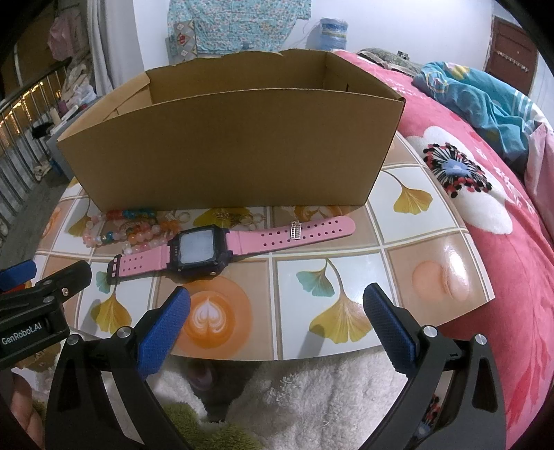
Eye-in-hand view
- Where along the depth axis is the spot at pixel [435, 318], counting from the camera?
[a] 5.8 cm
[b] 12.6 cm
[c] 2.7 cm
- b
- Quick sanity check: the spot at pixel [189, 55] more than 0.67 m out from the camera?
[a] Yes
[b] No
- a
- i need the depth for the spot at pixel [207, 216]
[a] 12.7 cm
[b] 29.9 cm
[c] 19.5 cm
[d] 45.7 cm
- c
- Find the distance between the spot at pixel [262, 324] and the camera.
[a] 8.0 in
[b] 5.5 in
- b
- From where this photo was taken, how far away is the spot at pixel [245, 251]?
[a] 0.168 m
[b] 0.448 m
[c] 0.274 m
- a
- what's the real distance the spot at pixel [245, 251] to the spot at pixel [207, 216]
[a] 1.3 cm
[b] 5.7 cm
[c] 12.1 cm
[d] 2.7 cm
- b
